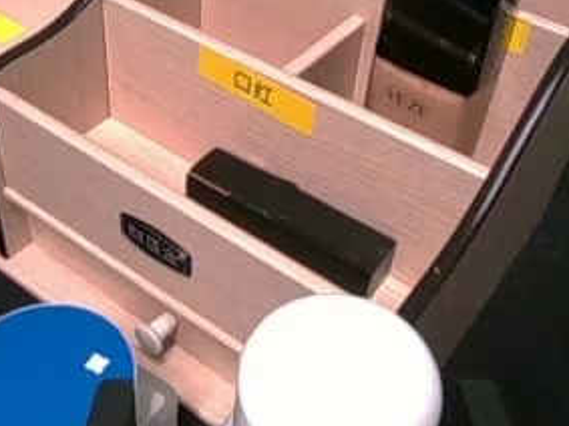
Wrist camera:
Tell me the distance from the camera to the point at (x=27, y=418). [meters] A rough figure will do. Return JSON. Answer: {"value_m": 0.22}
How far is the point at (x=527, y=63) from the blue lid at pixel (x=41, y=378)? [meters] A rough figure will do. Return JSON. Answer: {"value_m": 0.19}
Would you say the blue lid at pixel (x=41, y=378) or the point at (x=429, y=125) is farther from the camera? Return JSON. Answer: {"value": "point at (x=429, y=125)"}
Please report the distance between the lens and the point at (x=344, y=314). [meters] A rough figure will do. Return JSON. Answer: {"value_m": 0.14}
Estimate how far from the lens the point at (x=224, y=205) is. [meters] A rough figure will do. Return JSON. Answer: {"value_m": 0.28}
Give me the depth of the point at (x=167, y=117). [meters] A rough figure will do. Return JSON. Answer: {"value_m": 0.31}
